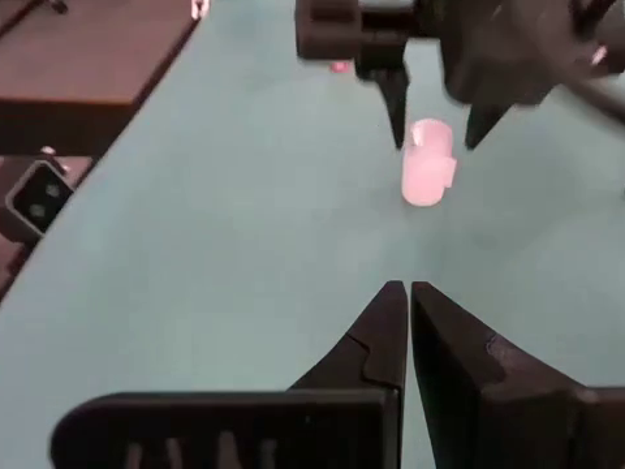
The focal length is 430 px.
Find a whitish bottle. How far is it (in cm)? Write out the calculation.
Location: (427, 166)
Opposite edges: (402, 162), (456, 162)
Apparent size = 456 - 402 = 54 px
Physical size: about 3.7 cm
Distance = focal length * physical size / apparent size = 430 * 3.7 / 54 = 29.5 cm
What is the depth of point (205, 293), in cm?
27.9
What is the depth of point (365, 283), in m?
0.28
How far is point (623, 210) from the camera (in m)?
0.33
